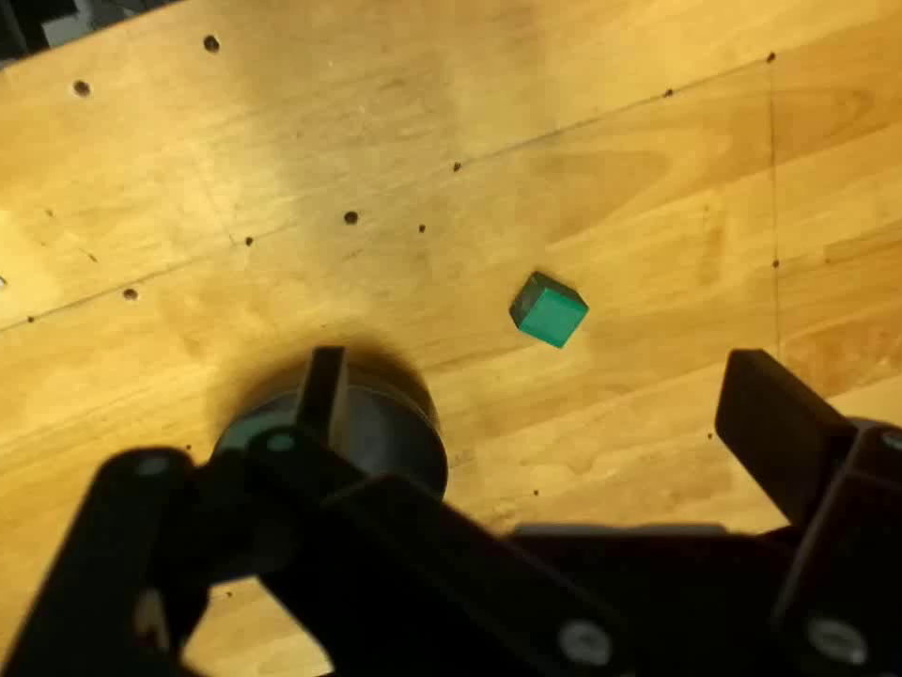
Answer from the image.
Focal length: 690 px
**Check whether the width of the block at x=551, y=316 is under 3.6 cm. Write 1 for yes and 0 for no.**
0

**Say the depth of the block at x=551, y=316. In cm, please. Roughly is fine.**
Depth: 51 cm.

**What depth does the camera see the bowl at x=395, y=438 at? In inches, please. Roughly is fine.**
About 20 in.

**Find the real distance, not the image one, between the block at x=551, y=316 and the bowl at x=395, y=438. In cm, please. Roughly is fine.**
Around 15 cm, point to point.

